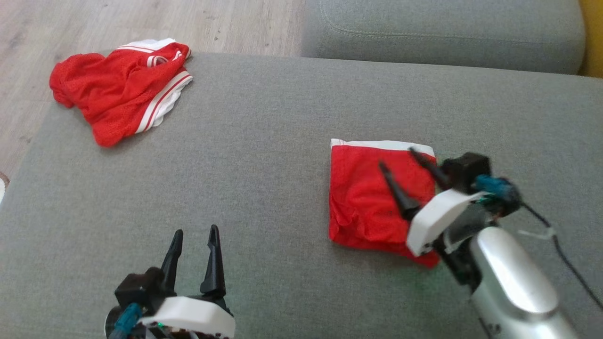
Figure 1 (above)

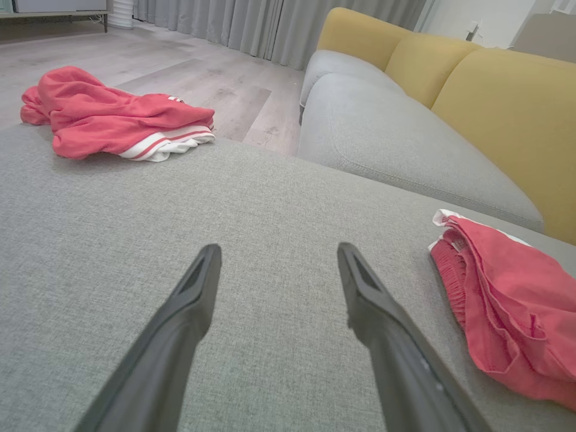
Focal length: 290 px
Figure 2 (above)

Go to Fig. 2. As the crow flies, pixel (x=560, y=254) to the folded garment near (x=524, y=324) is 33.5 cm.
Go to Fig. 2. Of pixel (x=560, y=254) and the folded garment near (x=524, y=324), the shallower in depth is the folded garment near (x=524, y=324).
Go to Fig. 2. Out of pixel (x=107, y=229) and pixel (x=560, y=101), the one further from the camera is pixel (x=560, y=101).
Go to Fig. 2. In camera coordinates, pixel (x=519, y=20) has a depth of 156.9 cm.
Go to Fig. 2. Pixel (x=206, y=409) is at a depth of 15.1 cm.
